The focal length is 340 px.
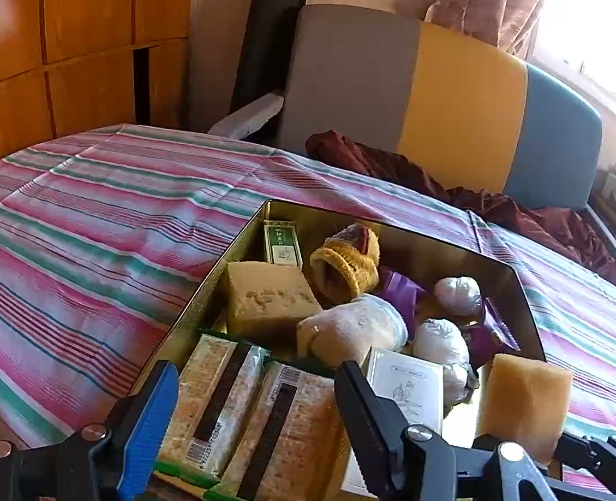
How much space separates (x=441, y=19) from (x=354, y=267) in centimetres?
112.1

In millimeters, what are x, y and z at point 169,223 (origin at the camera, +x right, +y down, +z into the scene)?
(-152, -31, 351)

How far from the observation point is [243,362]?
208mm

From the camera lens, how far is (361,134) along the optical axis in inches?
38.60

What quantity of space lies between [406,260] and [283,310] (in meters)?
0.16

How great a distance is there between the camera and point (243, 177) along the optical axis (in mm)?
468

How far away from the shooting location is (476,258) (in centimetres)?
31.7

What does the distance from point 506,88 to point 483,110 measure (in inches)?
4.70

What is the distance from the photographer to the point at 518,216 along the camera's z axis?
20.33 inches

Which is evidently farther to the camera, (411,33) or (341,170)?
(411,33)

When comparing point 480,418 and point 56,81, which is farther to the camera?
point 56,81

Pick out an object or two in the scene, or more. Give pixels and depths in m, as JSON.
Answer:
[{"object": "cracker packs", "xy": [287, 447], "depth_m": 0.162}]

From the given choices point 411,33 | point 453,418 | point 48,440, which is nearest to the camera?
point 48,440

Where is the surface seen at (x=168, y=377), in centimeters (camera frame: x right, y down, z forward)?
(-4.5, 4.1, 9.7)

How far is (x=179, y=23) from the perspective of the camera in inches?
40.54

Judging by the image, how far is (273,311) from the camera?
0.24 meters

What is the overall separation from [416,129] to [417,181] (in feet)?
1.41

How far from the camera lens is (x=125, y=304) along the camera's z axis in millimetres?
255
